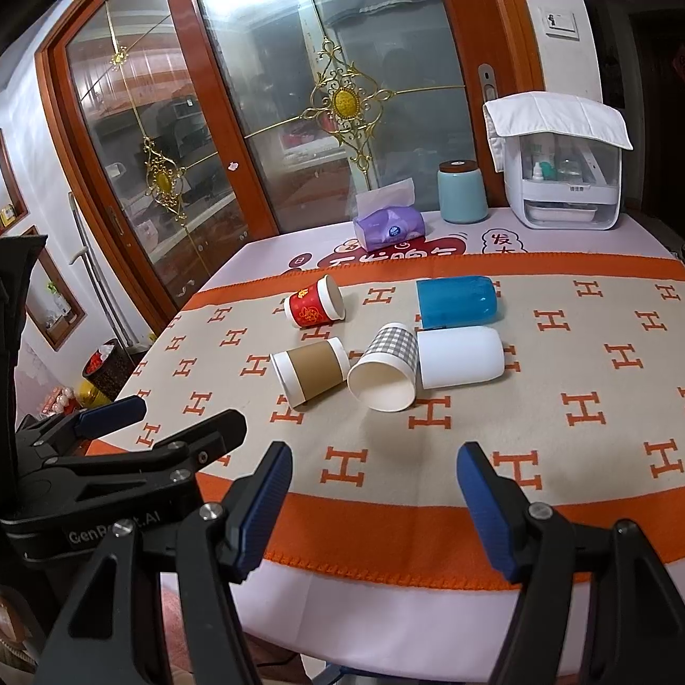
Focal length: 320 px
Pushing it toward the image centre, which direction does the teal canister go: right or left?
left
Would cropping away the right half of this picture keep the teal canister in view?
no
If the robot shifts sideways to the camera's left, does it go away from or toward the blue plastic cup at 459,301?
away from
